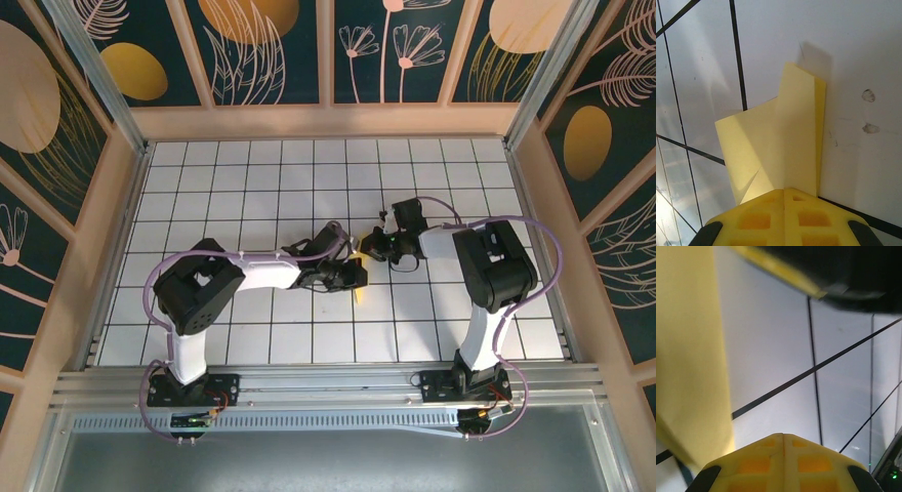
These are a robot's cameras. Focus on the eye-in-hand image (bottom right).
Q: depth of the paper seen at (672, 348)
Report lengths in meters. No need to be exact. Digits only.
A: 0.08
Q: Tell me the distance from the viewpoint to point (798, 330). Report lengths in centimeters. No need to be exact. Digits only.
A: 13
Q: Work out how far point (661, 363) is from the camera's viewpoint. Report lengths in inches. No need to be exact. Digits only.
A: 3
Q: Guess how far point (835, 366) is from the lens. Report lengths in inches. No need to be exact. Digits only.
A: 7
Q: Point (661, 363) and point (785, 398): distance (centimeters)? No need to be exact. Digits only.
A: 8
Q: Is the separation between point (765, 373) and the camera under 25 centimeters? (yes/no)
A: yes
